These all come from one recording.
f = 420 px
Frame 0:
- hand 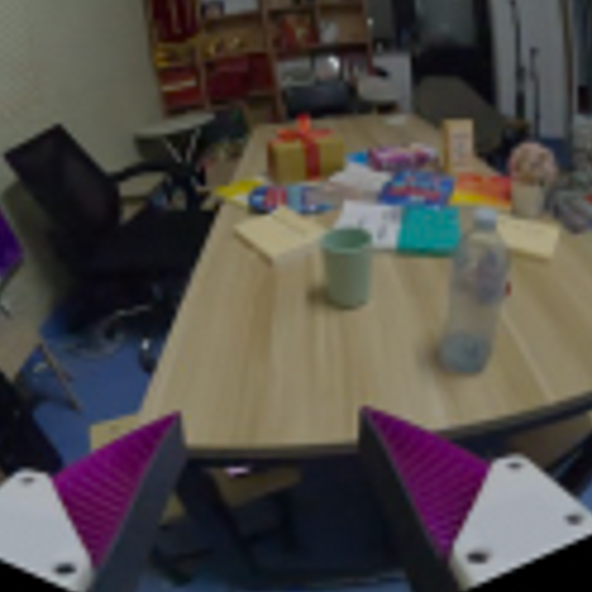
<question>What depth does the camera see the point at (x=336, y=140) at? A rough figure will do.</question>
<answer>1.1 meters</answer>
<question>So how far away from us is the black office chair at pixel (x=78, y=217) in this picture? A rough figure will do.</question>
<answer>1.6 meters</answer>
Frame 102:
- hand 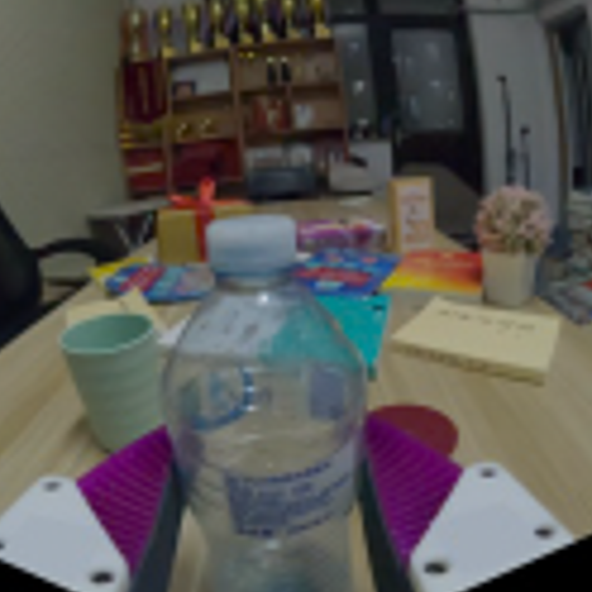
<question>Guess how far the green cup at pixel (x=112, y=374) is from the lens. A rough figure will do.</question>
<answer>0.3 meters</answer>
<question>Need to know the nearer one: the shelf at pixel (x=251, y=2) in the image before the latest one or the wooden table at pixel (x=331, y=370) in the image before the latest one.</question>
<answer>the wooden table</answer>
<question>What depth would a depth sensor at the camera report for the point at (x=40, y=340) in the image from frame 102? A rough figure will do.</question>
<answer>0.5 meters</answer>
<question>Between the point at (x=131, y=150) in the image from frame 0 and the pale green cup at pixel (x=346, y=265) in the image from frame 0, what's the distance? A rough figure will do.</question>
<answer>2.7 meters</answer>
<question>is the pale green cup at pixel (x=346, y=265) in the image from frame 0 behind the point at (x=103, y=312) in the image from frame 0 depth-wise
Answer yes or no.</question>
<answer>no</answer>
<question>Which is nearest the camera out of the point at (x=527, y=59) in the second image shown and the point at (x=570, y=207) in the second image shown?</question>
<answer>the point at (x=570, y=207) in the second image shown</answer>
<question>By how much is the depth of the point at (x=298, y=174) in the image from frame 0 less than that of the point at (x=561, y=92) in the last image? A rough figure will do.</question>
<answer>1.8 meters</answer>
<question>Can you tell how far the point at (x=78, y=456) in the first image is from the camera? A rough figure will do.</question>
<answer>1.3 meters</answer>
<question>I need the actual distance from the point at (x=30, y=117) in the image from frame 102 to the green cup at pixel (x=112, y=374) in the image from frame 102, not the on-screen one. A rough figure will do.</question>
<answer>2.4 meters</answer>
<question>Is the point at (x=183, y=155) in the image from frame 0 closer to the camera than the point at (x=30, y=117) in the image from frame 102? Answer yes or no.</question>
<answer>no</answer>
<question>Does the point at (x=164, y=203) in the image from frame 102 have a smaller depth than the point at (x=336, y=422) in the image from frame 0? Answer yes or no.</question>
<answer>no</answer>
